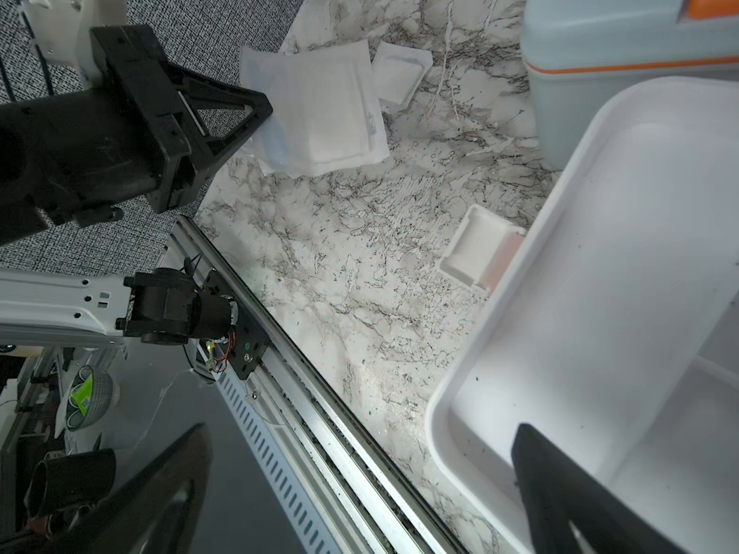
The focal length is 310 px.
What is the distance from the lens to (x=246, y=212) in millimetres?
552

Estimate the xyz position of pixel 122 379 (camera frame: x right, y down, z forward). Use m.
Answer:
(-0.524, 0.203, 0.650)

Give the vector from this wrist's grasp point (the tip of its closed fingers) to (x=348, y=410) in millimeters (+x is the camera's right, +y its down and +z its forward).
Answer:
(-24, 96, 267)

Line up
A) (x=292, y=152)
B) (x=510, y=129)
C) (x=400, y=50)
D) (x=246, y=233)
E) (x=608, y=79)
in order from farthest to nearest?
1. (x=246, y=233)
2. (x=400, y=50)
3. (x=510, y=129)
4. (x=292, y=152)
5. (x=608, y=79)

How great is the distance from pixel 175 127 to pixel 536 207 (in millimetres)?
298

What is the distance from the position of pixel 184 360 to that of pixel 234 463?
21.0 centimetres

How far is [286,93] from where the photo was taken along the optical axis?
23.9 centimetres

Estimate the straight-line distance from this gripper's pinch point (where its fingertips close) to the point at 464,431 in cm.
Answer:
11.8

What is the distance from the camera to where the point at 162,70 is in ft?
0.528

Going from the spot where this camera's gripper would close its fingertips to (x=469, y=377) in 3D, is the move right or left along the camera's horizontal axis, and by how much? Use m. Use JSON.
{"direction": "right", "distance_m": 0.064}

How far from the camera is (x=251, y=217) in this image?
1.778 ft

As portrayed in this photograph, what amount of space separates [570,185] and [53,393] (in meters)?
1.278

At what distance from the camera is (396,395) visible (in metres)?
0.332

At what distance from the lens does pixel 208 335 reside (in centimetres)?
46.5

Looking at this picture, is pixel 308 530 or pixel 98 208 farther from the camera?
pixel 308 530

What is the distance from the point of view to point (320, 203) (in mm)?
456

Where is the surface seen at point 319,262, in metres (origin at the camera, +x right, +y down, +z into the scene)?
(-0.070, -0.020, 0.431)

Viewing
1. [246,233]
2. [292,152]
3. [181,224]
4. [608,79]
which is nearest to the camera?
[608,79]

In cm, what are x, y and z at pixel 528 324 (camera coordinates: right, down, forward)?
(9.3, 2.6, 18.5)

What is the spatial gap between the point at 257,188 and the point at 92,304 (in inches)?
11.62

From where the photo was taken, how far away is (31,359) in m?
0.928

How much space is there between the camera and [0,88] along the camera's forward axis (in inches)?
17.36

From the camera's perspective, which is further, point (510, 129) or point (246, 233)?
point (246, 233)

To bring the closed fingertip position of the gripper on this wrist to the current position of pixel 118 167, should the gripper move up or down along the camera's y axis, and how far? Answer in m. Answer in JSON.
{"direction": "up", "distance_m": 0.103}

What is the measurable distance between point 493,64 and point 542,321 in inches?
12.33

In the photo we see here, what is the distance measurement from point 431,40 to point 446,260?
36.4 centimetres

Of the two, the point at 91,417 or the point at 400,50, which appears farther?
the point at 91,417
